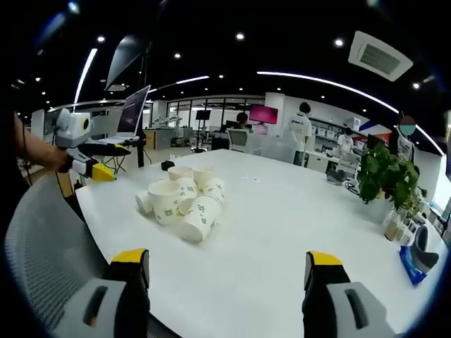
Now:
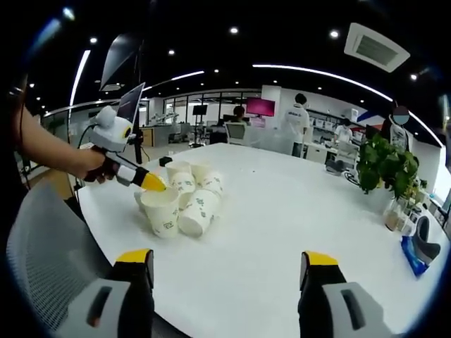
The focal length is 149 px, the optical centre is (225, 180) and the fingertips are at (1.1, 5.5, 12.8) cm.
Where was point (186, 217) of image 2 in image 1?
[187, 223]
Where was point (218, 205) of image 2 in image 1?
[219, 211]
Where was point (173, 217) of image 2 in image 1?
[174, 222]
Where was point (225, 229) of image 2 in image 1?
[225, 235]
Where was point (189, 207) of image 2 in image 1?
[190, 213]
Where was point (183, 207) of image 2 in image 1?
[184, 212]
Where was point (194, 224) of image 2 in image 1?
[195, 230]
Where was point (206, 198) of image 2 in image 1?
[207, 205]
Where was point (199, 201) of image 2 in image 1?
[200, 207]
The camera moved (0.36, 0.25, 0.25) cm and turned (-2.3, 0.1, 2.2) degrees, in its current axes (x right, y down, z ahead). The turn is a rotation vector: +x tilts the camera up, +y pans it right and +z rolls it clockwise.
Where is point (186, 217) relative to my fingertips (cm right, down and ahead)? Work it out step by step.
Match in image 1: (187, 223)
Lens distortion: small
Without the rotation = (187, 223) rotated by (2.3, -0.1, -2.2) degrees = (189, 218)
Shift in x = 189 - 186 = 3 px, too small to triangulate
Estimated depth ~ 25.1 cm
Right of the camera ~ -7.0 cm
Down from the camera ~ 6.4 cm
From the fingertips = (right, down, depth) - fingertips = (-7.0, 6.4, 25.1) - (1.1, 5.5, 12.8) = (-8.1, 0.9, 12.3) cm
Between the fingers? no
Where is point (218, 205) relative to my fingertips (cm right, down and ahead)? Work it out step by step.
Match in image 1: (219, 211)
Lens distortion: small
Without the rotation = (219, 211) rotated by (2.3, -0.1, -2.2) degrees = (220, 205)
Shift in x = 220 - 218 = 2 px, too small to triangulate
Estimated depth ~ 31.8 cm
Right of the camera = (x - centre x) * depth / focal length = (218 - 225) * 31.8 / 149 = -1.5 cm
Down from the camera = (y - centre y) * depth / focal length = (205 - 180) * 31.8 / 149 = 5.3 cm
From the fingertips = (right, down, depth) - fingertips = (-1.5, 5.3, 31.8) - (1.1, 5.5, 12.8) = (-2.6, -0.2, 19.0) cm
Between the fingers? no
